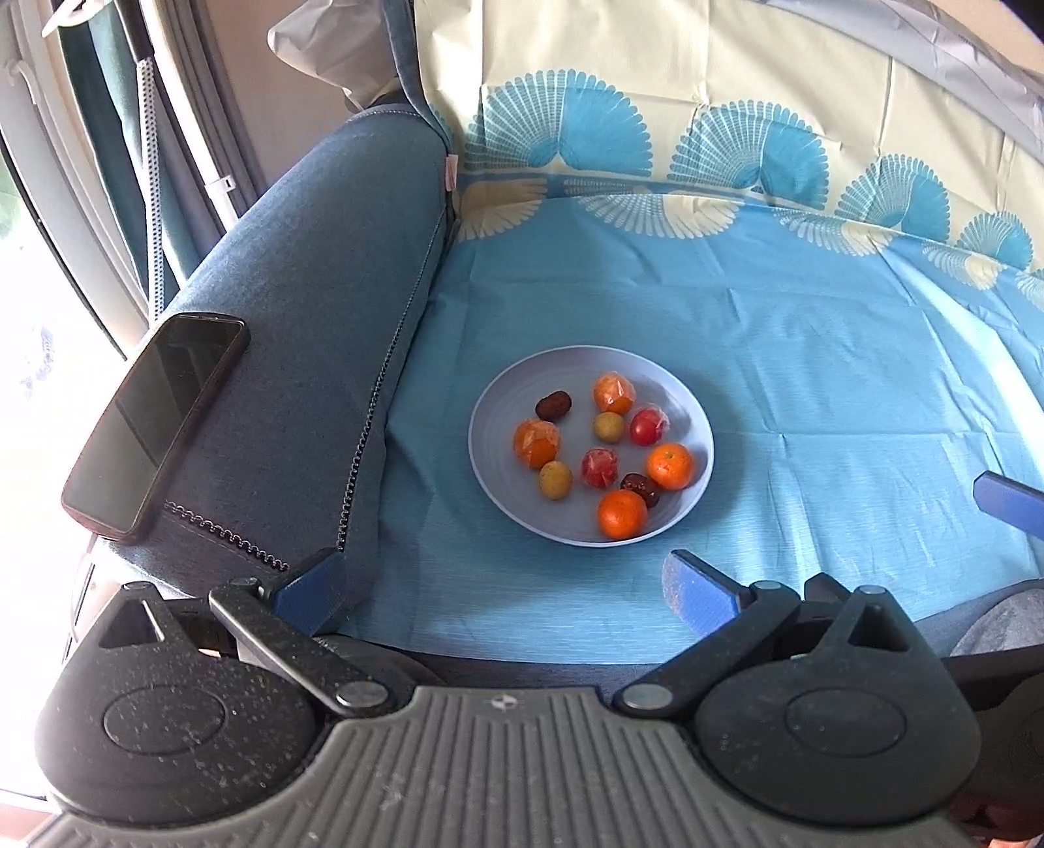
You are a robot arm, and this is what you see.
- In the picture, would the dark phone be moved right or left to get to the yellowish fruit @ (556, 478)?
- right
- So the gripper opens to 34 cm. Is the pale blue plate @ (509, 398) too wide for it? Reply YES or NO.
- NO
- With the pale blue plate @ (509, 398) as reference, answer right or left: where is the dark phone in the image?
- left
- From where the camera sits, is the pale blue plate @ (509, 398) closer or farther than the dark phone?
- farther
